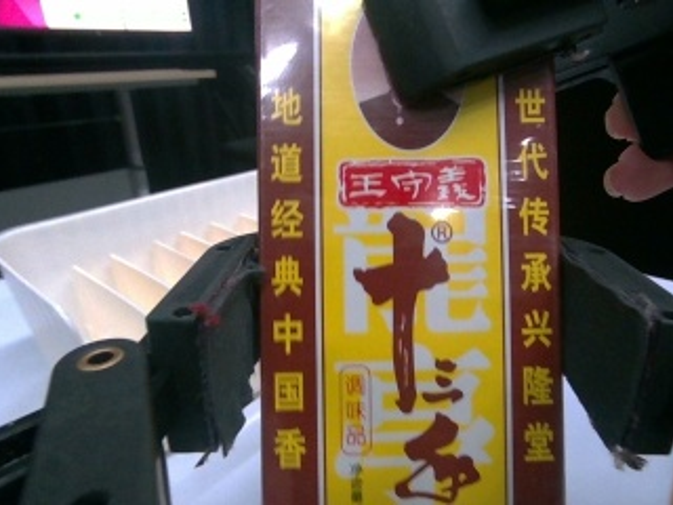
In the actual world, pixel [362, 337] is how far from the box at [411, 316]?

0.010 m

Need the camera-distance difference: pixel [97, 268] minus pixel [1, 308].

-0.068 m

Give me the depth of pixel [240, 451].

0.239 m

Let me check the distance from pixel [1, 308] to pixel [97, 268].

0.134 m

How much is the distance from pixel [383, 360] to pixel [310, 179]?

0.036 m

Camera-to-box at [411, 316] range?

0.082 m

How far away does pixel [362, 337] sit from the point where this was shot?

0.083 m

